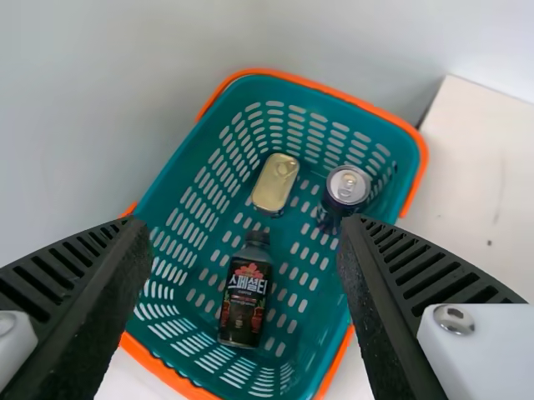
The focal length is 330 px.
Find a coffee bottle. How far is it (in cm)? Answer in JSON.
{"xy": [244, 304], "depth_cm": 44.4}
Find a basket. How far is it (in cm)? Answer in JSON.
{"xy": [350, 112], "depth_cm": 43.3}
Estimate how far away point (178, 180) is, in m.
0.400
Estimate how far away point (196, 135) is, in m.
0.395
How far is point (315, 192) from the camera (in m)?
0.573
